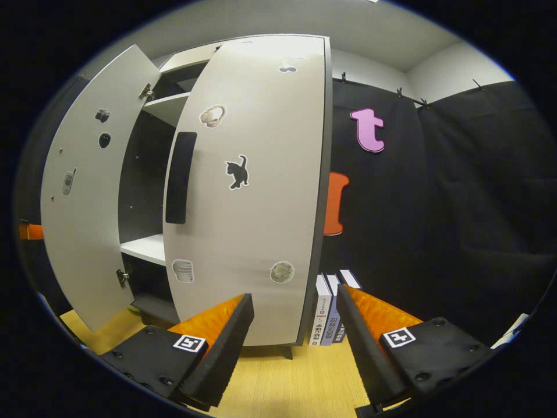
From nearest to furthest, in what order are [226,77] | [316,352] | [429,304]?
[226,77]
[316,352]
[429,304]

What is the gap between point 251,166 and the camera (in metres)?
0.318

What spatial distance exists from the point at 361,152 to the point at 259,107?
67.2 cm

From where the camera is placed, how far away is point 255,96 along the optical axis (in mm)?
309

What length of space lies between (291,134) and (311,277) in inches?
12.24

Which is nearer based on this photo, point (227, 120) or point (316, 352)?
point (227, 120)

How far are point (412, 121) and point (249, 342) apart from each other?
1403 millimetres

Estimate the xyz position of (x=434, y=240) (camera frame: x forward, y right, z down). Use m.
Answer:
(0.729, 0.842, 0.190)

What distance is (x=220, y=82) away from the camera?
30.3cm

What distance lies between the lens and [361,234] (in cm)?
81.5

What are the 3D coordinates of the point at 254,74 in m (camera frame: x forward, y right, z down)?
(0.306, -0.060, -0.339)

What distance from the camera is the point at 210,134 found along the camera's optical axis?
30.9cm

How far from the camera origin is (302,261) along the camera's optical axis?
0.330m

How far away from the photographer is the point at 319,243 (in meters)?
0.328

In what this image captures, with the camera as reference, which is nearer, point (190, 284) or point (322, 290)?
point (190, 284)

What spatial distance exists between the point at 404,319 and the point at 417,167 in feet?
3.482

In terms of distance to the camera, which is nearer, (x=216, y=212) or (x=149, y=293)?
(x=216, y=212)

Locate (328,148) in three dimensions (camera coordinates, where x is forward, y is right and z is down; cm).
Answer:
(31.8, 9.1, -12.7)

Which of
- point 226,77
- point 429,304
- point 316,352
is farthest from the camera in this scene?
point 429,304

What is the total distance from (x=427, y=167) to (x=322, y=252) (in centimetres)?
83.4

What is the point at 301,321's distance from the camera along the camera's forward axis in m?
0.344

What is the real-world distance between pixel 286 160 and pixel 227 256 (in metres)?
0.225

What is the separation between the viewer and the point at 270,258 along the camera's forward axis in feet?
1.081
